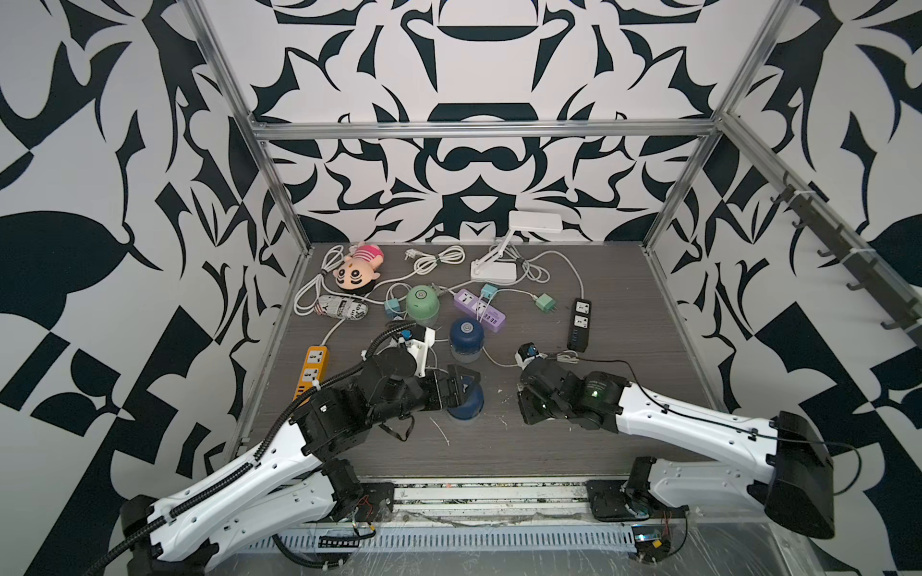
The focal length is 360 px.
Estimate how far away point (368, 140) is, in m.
0.980
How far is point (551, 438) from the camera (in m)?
0.839
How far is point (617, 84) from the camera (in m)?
0.871
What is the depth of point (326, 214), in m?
1.171
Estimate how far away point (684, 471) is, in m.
0.597
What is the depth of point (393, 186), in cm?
109.0
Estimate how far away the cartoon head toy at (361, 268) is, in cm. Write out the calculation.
Opposite edges: (344, 289), (378, 246)
True span ≈ 17.1 cm
Span in the image = √((378 - 344)² + (289 - 246)²) = 55 px
Distance = focal length × true span / span in the image = 360 × 17.1 / 55 = 111.9 cm
